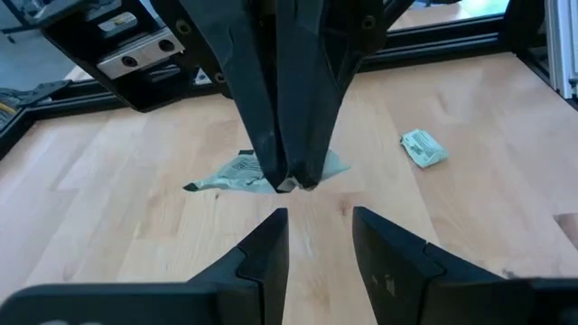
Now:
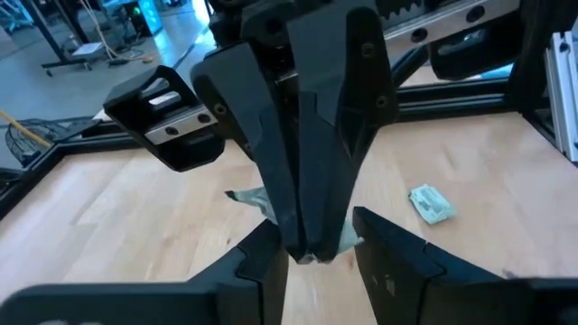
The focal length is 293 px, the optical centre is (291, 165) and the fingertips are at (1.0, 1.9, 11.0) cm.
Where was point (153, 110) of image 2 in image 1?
[105, 37]
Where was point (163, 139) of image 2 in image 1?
[120, 72]
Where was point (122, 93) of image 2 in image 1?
[61, 8]
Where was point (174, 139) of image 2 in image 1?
[133, 72]
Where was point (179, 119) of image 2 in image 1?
[136, 46]
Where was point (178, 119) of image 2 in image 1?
[135, 46]
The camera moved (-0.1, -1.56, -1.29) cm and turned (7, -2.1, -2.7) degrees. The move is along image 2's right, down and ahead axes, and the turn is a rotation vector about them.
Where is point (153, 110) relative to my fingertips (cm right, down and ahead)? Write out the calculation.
Match in image 1: (105, 37)
Lens distortion: small
Corrected for the turn = (105, 37) rotated by (-7, 2.1, 2.7) degrees = (133, 72)
Disparity in y = 72 - 110 = -38 px
Pixels from centre = 72 - 165 = -93 px
Depth = (focal length · move down - pixels from centre · move ahead) / disparity = (293 · (-1.56) - (-93) · (-1.29)) / (-38) = (-457.08 - 119.97) / (-38) = -577.05 / (-38) = 15.2 cm
Right of the camera = (x - centre x) · depth / focal length = (153 - 291) · 15.2 / 293 = -7.2 cm
Down from the camera = (y - centre y) · depth / focal length = (110 - 165) · 15.2 / 293 = -2.9 cm
Offset = (right, down, depth) - fingertips = (-7.2, -2.9, 15.2) - (1.0, 1.9, 11.0) = (-8.2, -4.8, 4.2) cm
If I closed now, would that point be between the fingertips? no
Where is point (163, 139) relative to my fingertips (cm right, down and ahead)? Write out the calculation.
Match in image 1: (120, 72)
Lens distortion: small
Corrected for the turn = (120, 72) rotated by (-7, 2.1, 2.7) degrees = (143, 104)
Disparity in y = 104 - 139 = -35 px
Pixels from centre = 104 - 165 = -61 px
Depth = (focal length · move down - pixels from centre · move ahead) / disparity = (293 · (-1.56) - (-61) · (-1.29)) / (-35) = (-457.08 - 78.69) / (-35) = -535.77 / (-35) = 15.3 cm
Right of the camera = (x - centre x) · depth / focal length = (163 - 291) · 15.3 / 293 = -6.7 cm
Down from the camera = (y - centre y) · depth / focal length = (139 - 165) · 15.3 / 293 = -1.4 cm
Offset = (right, down, depth) - fingertips = (-6.7, -1.4, 15.3) - (1.0, 1.9, 11.0) = (-7.7, -3.3, 4.3) cm
If I closed now, would that point be between the fingertips? no
